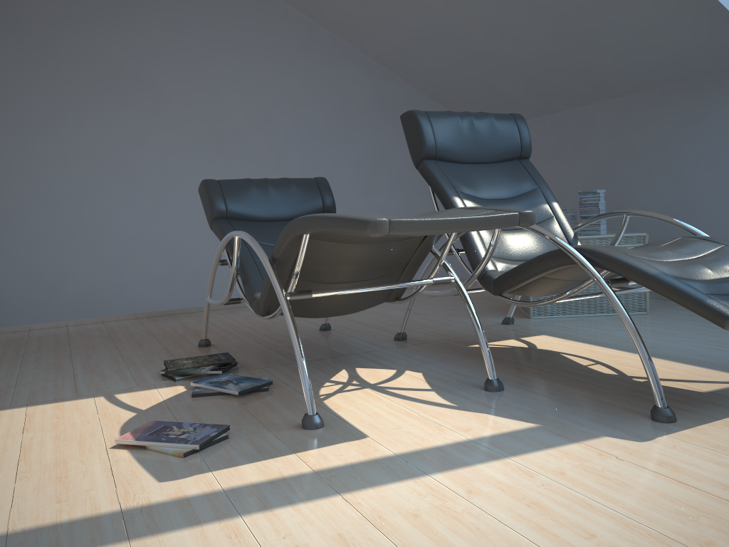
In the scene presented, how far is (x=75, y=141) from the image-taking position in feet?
15.5

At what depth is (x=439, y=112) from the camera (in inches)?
132

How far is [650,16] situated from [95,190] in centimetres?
400

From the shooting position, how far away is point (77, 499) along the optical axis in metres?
1.65

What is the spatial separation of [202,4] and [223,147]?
114 centimetres

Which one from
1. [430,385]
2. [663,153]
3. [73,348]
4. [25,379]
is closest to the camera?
[430,385]

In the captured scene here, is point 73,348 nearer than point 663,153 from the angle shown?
Yes

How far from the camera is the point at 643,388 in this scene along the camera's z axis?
7.82 ft

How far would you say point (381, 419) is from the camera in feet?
7.15

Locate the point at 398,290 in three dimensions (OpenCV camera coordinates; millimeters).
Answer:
(157, 78, 2934)

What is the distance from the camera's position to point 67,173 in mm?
4698

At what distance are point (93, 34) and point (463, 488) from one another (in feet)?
14.8

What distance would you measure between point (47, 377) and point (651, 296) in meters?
4.01

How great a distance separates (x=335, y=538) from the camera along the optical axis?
1377 mm

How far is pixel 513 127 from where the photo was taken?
3.52m

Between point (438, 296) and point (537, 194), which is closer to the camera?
point (438, 296)

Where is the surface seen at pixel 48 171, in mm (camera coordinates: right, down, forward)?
(-2322, -751, 4644)

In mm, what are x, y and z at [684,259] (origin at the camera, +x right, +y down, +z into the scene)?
(1201, -52, 2370)

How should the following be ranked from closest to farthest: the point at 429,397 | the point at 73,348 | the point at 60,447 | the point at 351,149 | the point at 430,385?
the point at 60,447, the point at 429,397, the point at 430,385, the point at 73,348, the point at 351,149

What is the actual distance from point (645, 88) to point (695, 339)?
2.16 m

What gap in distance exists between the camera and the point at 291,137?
5452mm

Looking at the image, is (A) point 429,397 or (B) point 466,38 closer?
(A) point 429,397

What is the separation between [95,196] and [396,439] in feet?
12.2
